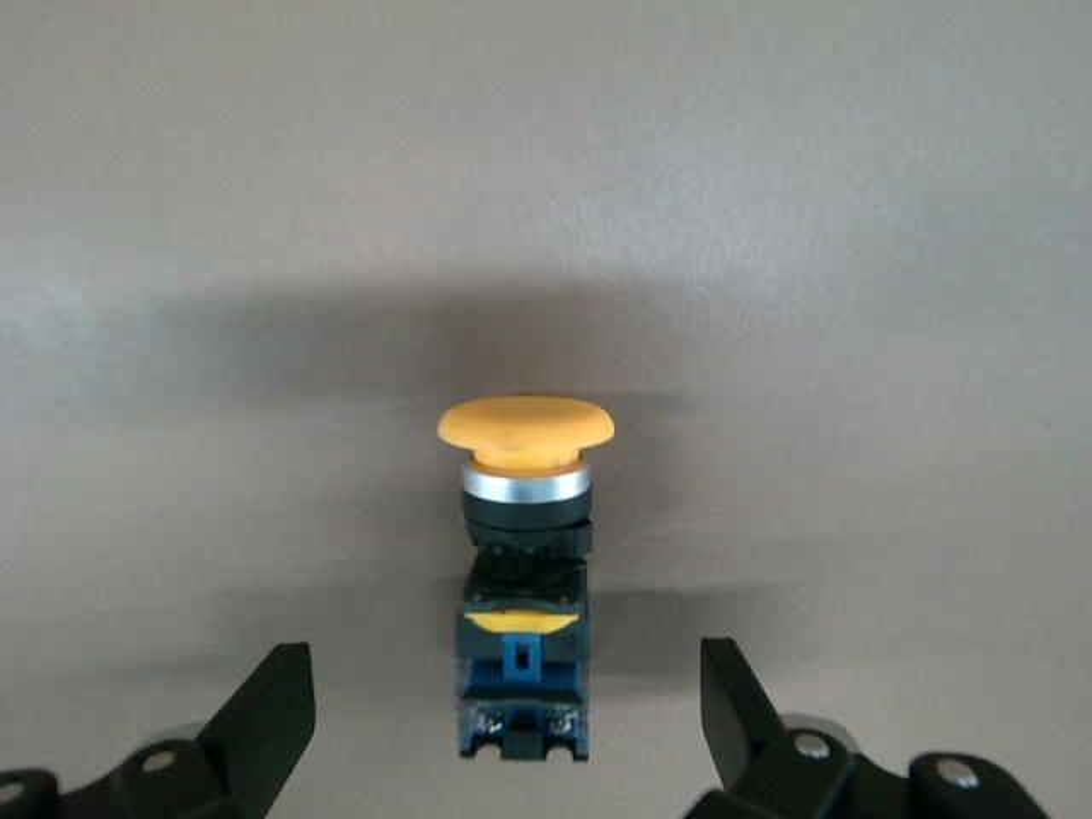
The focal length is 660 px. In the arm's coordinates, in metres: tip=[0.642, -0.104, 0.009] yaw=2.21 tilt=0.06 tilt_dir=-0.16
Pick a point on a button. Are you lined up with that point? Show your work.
Button: at (521, 565)
Spot straight below the gripper: (506, 652)
Gap right in the image ≈ 0.004 m
Gap up in the image ≈ 0.028 m
Image right, in the arm's axes = (cos(yaw), sin(yaw)) = (cos(2.21), sin(2.21)) = (-0.597, 0.803)
Image up, in the arm's axes = (-sin(yaw), cos(yaw)) = (-0.803, -0.597)
Move = gap right × image right + gap up × image up = 0.004 × (-0.597, 0.803) + 0.028 × (-0.803, -0.597) = (-0.025, -0.014) m
Target = tip + move = (0.642, -0.104) + (-0.025, -0.014) = (0.617, -0.118) m
Distance to move = √((-0.025)² + (-0.014)²) = 0.029 m
Lined up (within 0.02 m)? 0.029 ≥ 0.02, so no
